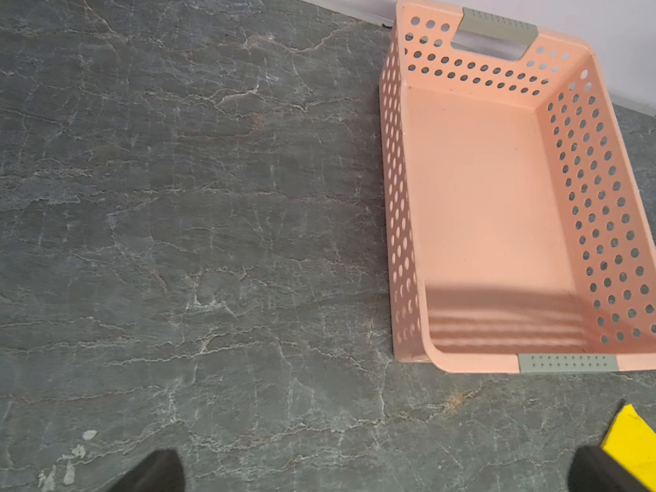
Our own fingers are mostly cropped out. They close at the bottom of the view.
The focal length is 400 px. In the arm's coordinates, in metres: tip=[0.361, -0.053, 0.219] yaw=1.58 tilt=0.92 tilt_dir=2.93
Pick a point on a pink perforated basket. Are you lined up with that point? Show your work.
Pink perforated basket: pixel (527, 284)
Going straight down, the gripper lands at: (281, 452)
Gap right in the picture ≈ 0.215 m
Gap up in the picture ≈ 0.131 m
Picture right, in the arm's axes = (cos(yaw), sin(yaw)) = (cos(1.58), sin(1.58)) = (-0.009, 1.000)
Picture up, in the arm's axes = (-sin(yaw), cos(yaw)) = (-1.000, -0.009)
Move = gap right · picture right + gap up · picture up = 0.215 · (-0.009, 1.000) + 0.131 · (-1.000, -0.009) = (-0.133, 0.214) m
Goal = tip + move = (0.361, -0.053) + (-0.133, 0.214) = (0.228, 0.161) m
Distance to move = √((-0.133)² + 0.214²) = 0.252 m
Lined up (within 0.02 m)? 0.252 ≥ 0.02, so no
